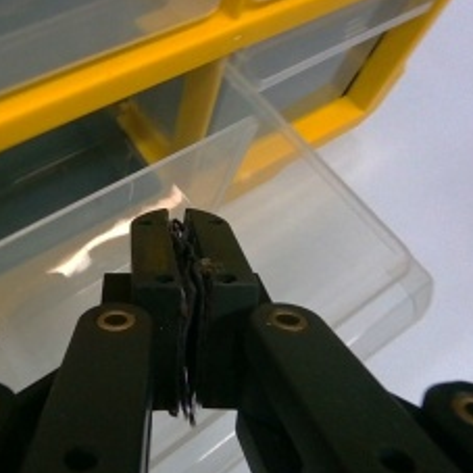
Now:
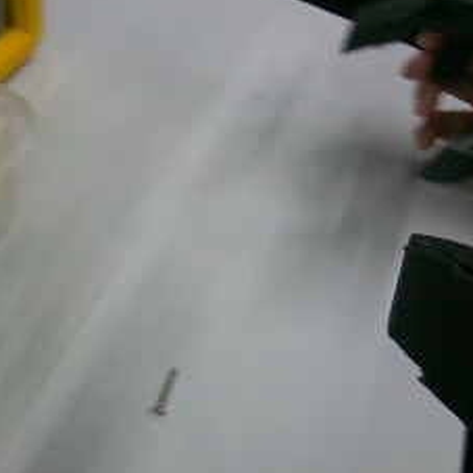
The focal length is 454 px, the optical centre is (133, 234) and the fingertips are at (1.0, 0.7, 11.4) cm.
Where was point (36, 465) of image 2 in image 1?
out of view
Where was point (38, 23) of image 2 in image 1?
[375, 103]
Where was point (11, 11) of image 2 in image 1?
[353, 82]
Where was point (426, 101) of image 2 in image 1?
out of view
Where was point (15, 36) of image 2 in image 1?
[346, 108]
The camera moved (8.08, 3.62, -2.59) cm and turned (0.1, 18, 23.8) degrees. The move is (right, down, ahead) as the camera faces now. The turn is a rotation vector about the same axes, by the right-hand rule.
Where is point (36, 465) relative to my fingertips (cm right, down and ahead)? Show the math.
Same point in image 1: out of view, so can't triangulate
Depth by eye ~ 20.2 cm
Right of the camera = (x - centre x) * depth / focal length = (36 - 133) * 20.2 / 454 = -4.3 cm
Down from the camera = (y - centre y) * depth / focal length = (465 - 234) * 20.2 / 454 = 10.3 cm
From the fingertips = (right, down, depth) - fingertips = (-4.3, 10.3, 20.2) - (1.0, 0.7, 11.4) = (-5.3, 9.6, 8.8) cm
Between the fingers? no
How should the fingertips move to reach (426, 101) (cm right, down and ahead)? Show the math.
Same point in image 1: out of view, so can't triangulate
Depth by eye ~ 27.5 cm
Right of the camera ~ 17.9 cm
Down from the camera ~ -8.2 cm
From the fingertips = (right, down, depth) - fingertips = (17.9, -8.2, 27.5) - (1.0, 0.7, 11.4) = (16.9, -8.9, 16.1) cm
Between the fingers? no
